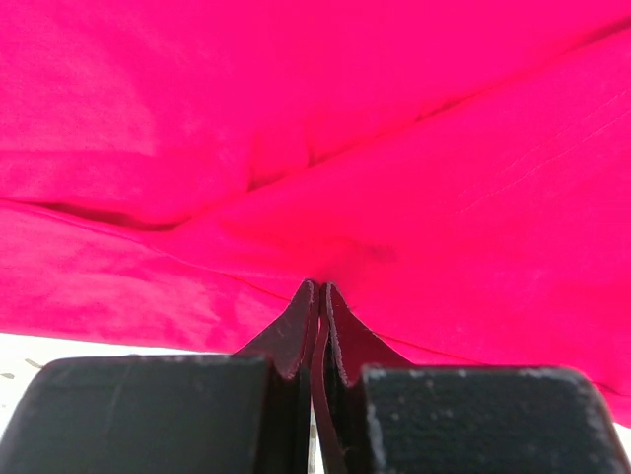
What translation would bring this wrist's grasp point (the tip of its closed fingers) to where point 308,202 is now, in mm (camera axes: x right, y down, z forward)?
(-5, -34, 10)

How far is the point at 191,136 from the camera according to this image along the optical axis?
0.516ft

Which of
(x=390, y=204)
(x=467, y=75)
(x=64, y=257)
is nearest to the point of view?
(x=467, y=75)

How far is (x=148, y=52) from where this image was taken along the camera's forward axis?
0.145 m

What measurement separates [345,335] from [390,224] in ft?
0.263

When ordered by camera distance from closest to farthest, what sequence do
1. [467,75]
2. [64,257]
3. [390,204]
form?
[467,75]
[390,204]
[64,257]

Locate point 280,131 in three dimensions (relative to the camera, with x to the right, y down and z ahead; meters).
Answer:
(-0.017, -0.044, 0.153)

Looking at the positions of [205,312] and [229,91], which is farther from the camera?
[205,312]

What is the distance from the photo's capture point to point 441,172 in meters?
0.149

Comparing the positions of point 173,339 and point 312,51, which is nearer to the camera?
point 312,51

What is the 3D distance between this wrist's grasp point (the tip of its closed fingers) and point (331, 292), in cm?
2.3

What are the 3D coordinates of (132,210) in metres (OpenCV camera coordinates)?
(-0.088, -0.015, 0.179)

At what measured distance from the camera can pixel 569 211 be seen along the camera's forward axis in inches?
5.98

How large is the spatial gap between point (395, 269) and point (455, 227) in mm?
31

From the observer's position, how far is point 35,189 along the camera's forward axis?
0.186m

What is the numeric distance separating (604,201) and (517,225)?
32mm

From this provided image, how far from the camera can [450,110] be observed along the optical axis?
0.140 meters

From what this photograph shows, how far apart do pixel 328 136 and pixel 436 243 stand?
0.207ft

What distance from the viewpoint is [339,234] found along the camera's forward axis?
0.168 m

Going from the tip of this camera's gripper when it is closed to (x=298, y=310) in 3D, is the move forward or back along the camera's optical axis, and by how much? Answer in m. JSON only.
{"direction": "back", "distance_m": 0.040}

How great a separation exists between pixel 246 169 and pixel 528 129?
109 millimetres

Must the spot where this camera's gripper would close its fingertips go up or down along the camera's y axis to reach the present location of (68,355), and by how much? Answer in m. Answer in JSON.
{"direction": "down", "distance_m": 0.055}

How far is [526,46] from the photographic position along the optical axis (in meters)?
0.129

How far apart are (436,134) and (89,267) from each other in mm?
177

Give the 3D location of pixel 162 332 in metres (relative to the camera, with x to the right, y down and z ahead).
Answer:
(-0.087, 0.048, 0.209)

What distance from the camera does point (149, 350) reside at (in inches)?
8.57

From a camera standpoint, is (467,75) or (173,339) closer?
(467,75)
